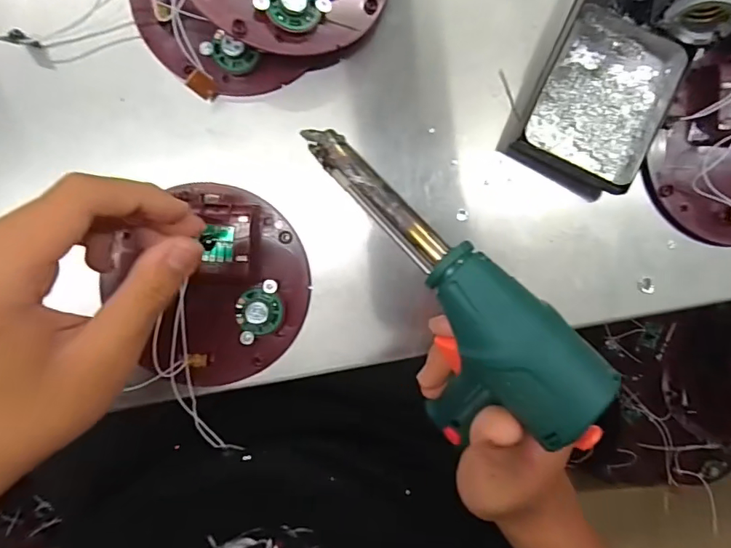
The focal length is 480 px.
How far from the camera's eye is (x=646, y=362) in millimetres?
634

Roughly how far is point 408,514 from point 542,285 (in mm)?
195

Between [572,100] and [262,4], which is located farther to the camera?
[572,100]

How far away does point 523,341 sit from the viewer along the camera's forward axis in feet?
0.620

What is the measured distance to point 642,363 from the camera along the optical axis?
25.04 inches

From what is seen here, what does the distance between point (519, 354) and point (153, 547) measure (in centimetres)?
25.5

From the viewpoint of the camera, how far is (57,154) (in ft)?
2.178

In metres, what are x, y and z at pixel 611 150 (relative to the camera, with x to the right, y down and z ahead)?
(0.152, -0.076, 0.283)

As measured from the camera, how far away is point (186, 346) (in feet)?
0.971

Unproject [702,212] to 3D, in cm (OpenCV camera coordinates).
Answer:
(22.0, -4.0, 29.7)

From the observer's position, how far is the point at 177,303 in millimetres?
287

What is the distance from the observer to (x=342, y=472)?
0.384 metres

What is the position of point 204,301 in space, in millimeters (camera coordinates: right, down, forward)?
(-93, 15, 293)

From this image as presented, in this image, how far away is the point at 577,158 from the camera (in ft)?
0.944

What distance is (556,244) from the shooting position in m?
0.305

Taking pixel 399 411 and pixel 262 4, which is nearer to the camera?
pixel 262 4

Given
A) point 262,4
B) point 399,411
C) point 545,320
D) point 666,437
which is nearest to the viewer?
point 545,320

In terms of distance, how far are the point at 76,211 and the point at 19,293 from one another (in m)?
0.036

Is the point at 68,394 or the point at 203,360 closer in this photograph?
the point at 68,394

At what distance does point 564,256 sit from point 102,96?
641 millimetres

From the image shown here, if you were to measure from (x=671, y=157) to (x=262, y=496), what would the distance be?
372mm

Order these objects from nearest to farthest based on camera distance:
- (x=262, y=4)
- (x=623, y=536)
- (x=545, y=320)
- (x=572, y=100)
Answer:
(x=545, y=320) < (x=262, y=4) < (x=572, y=100) < (x=623, y=536)

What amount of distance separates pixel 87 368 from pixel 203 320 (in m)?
0.086
